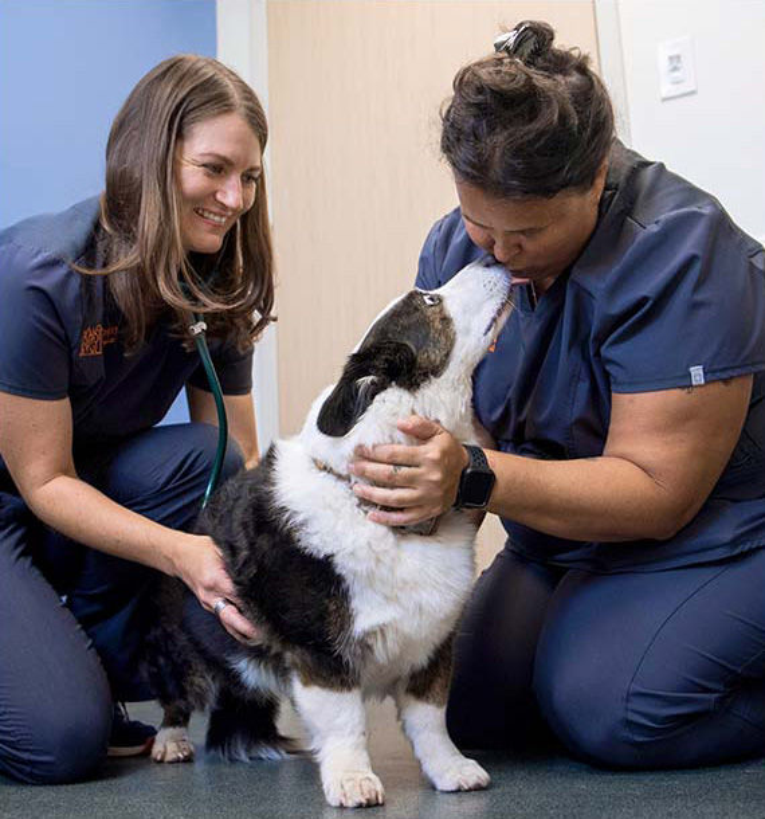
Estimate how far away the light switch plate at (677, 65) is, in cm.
263.7
